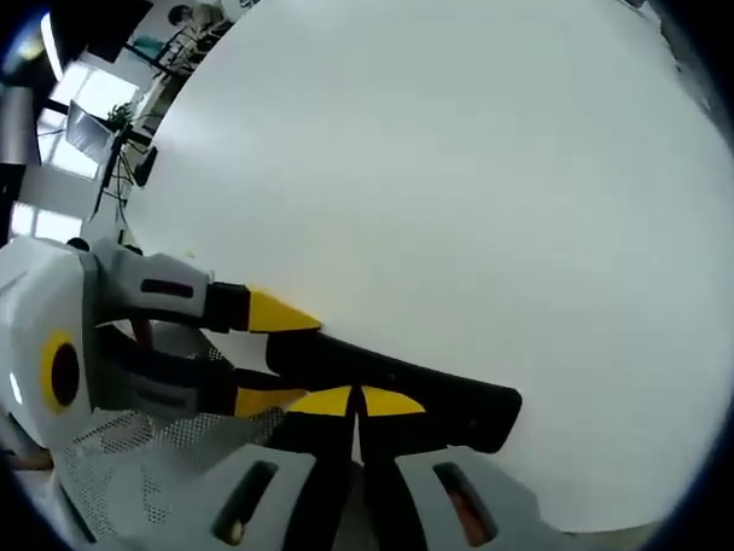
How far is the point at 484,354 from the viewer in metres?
0.120

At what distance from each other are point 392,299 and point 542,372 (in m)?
0.097

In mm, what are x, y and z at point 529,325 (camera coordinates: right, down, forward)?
(86, 26, 113)

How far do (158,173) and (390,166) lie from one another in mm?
494

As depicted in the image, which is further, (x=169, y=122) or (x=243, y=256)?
(x=169, y=122)

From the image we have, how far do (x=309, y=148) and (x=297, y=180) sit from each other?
0.099ft

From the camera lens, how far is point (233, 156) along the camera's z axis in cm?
22.8

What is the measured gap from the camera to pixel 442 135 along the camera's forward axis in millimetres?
142

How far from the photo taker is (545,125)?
114 mm

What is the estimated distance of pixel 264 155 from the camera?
0.675ft

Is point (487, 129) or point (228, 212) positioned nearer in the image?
point (487, 129)

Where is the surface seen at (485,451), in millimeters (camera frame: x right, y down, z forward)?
(61, 89, 96)

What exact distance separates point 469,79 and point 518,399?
209mm

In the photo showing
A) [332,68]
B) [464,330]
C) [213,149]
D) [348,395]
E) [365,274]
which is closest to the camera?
[348,395]

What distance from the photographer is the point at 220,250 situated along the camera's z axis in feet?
0.700

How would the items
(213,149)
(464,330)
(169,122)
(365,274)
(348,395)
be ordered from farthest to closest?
1. (169,122)
2. (213,149)
3. (365,274)
4. (464,330)
5. (348,395)

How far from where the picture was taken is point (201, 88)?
0.351 m

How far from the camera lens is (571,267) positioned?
10.6 cm

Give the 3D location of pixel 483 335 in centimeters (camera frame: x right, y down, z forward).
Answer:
(6.2, 3.1, 12.2)

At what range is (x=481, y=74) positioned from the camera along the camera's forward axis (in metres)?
0.133

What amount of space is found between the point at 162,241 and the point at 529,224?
0.426 meters

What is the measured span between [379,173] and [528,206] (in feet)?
0.311

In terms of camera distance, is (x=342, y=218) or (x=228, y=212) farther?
(x=228, y=212)
